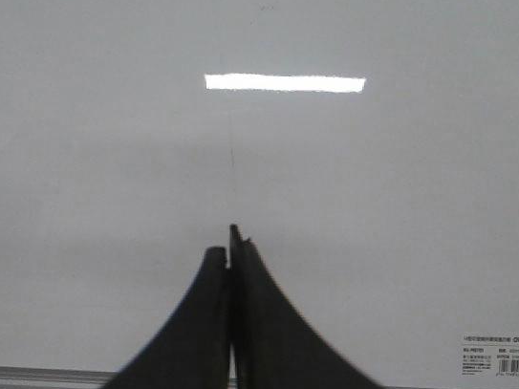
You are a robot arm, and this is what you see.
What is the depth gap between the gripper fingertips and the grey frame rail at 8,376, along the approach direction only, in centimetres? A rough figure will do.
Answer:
15 centimetres
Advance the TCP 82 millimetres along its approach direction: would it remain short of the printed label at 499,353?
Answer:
yep
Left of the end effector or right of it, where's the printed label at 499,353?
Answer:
right
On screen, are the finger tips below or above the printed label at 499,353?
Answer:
above
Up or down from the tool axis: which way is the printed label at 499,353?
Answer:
down
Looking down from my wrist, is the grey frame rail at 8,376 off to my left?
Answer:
yep
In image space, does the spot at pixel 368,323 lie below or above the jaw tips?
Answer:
below
